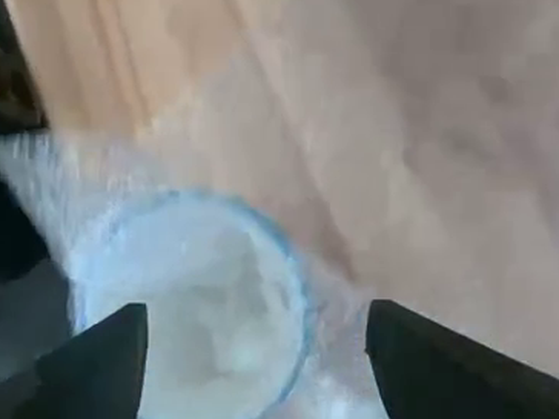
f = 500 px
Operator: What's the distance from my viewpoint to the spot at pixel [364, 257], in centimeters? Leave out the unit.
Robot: 27.0
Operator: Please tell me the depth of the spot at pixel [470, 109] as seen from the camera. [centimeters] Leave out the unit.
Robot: 27.0
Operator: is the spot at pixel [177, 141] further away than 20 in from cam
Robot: no
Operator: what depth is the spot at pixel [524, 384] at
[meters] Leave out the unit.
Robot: 0.073
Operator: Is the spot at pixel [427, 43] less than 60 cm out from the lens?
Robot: yes
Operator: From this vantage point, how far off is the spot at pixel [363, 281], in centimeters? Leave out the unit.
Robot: 26.8
